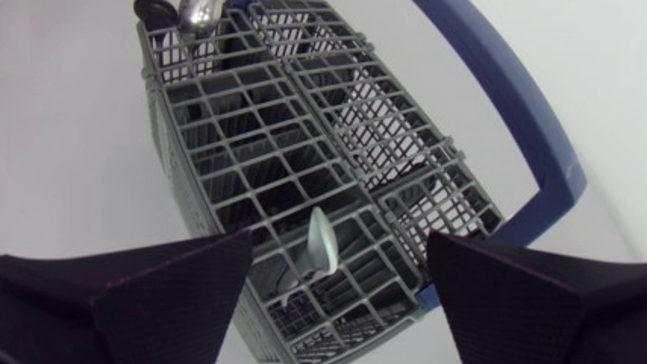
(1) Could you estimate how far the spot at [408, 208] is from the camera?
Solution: 0.171 m
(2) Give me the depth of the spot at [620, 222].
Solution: 0.442 m
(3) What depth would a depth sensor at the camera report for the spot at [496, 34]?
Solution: 0.091 m
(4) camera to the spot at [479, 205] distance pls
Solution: 0.184 m
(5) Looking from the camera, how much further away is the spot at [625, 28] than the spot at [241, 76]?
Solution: 0.163 m
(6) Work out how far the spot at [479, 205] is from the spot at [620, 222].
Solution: 0.511 m
